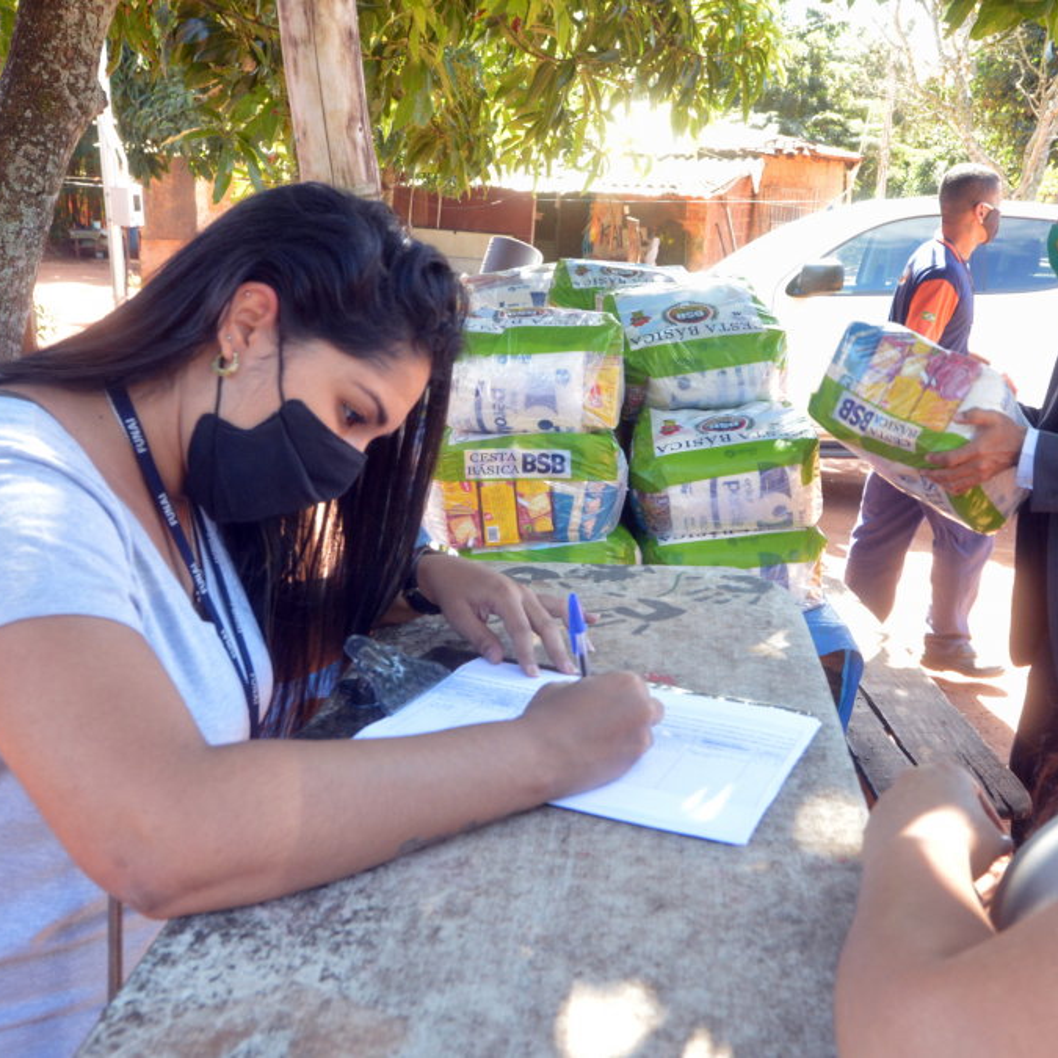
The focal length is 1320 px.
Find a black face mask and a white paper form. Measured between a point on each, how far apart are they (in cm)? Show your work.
Black face mask: pixel (268, 463), depth ≈ 85.9 cm
White paper form: pixel (671, 778), depth ≈ 81.9 cm
Difference across the image ≈ 32.9 cm
Depth difference = 85.9 - 81.9 = 4.0 cm
Straight-line distance = sqrt(difference across the image^2 + depth difference^2) = sqrt(32.9^2 + 4.0^2) = 33.1 cm
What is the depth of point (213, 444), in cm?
84.5
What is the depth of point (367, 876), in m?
0.703
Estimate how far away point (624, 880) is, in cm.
71.5
